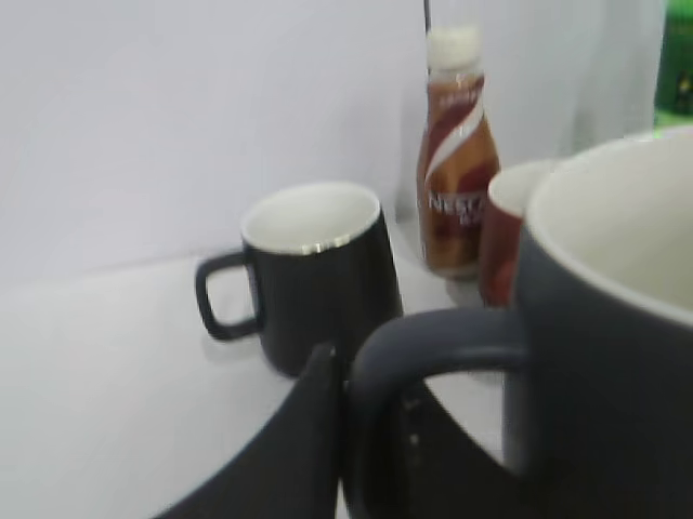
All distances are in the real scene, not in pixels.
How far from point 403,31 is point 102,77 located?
0.221 metres

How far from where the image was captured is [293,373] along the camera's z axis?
0.994 feet

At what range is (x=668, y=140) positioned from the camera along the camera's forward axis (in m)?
0.106

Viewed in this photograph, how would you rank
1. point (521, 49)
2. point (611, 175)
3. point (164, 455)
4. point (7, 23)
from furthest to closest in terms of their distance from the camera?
point (521, 49), point (7, 23), point (164, 455), point (611, 175)

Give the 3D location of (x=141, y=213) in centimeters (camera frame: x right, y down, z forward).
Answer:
(-16.7, -2.3, 43.6)

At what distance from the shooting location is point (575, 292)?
7.1cm

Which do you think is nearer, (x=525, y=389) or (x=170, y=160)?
(x=525, y=389)

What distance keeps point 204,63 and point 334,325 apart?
227mm

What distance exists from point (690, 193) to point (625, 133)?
0.395 m

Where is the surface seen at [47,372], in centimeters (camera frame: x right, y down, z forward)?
(-19.1, 8.4, 34.3)

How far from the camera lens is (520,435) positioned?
0.302 ft

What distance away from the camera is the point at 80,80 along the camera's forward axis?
38.4cm

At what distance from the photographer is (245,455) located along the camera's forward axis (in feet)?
0.249

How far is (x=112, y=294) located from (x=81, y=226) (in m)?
0.064

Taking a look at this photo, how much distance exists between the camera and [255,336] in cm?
34.6

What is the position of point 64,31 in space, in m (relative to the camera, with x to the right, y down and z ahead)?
(-0.194, -0.144, 0.369)

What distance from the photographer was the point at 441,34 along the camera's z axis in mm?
312

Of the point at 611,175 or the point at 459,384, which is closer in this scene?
the point at 611,175

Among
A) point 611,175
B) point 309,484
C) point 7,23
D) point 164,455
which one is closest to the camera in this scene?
point 309,484

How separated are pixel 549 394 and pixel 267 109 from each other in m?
0.366

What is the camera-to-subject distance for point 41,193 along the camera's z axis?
41.7cm

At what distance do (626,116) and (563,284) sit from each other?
443 mm
